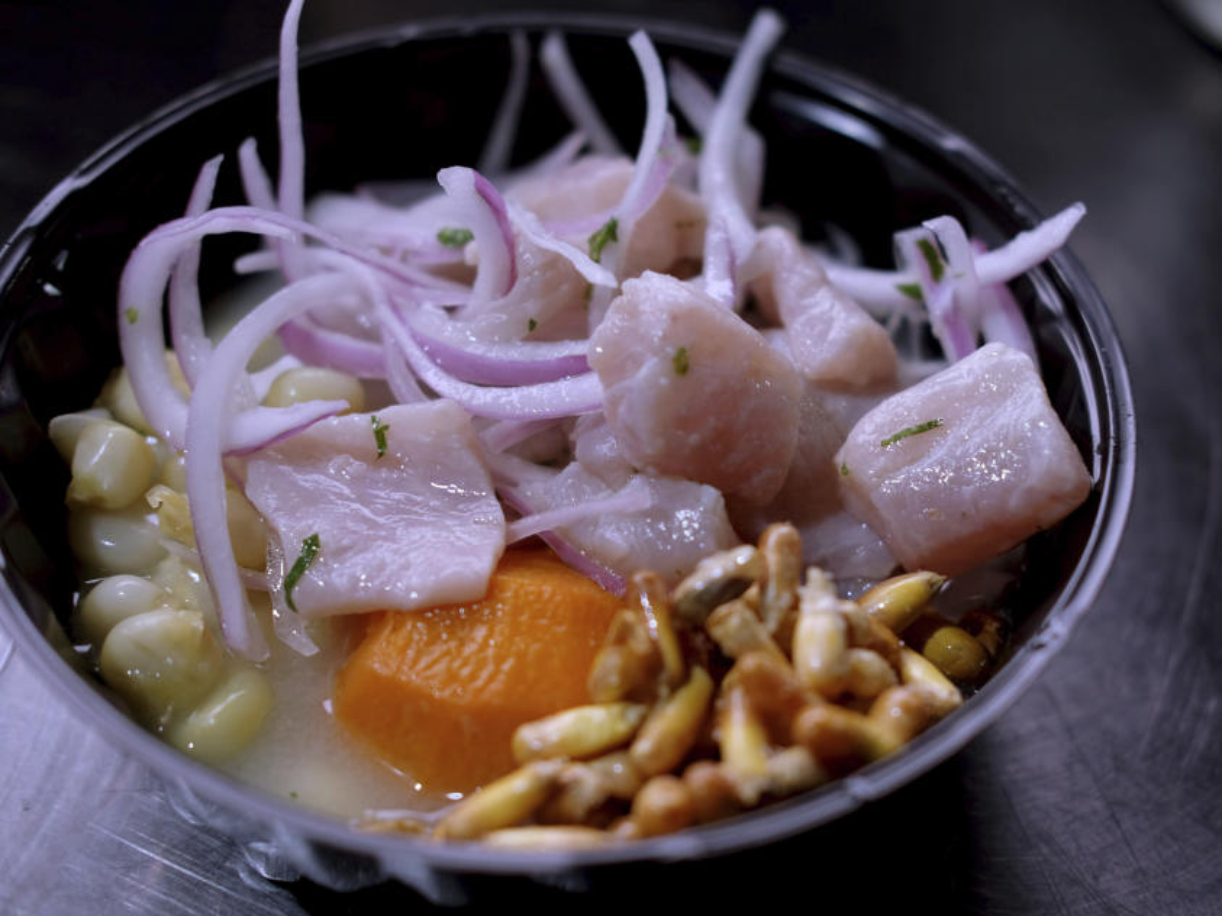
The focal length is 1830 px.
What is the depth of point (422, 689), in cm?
21.1
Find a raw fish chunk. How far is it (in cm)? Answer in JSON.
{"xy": [383, 510], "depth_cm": 22.6}
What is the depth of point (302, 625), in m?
0.223
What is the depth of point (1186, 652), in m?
0.274
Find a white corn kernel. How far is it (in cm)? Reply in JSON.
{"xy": [161, 661], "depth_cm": 21.5}
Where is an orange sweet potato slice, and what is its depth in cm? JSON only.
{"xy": [473, 671], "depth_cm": 21.2}
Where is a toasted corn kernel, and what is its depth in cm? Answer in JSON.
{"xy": [577, 732], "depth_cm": 19.8}
